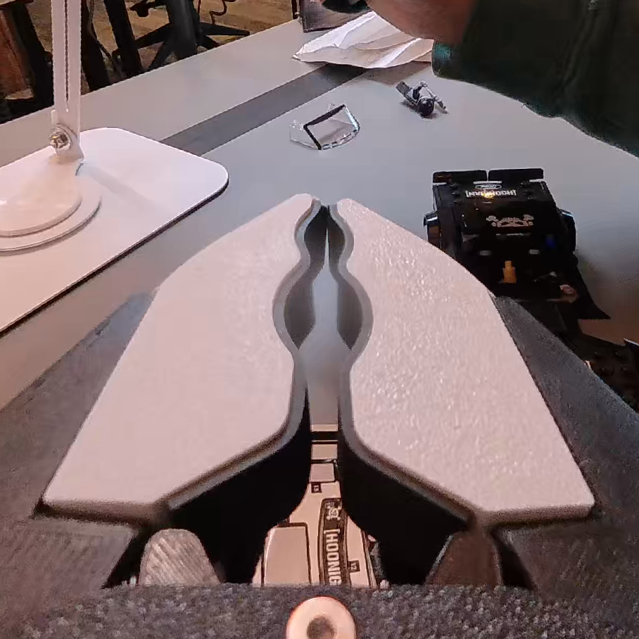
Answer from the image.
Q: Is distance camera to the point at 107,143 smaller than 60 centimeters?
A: Yep.
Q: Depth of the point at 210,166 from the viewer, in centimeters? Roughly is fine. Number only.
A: 40
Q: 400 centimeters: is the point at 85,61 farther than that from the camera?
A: Nope.
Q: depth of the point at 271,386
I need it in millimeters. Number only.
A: 80
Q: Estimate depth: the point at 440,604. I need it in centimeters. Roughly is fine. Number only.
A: 6
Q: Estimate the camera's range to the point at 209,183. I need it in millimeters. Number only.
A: 386
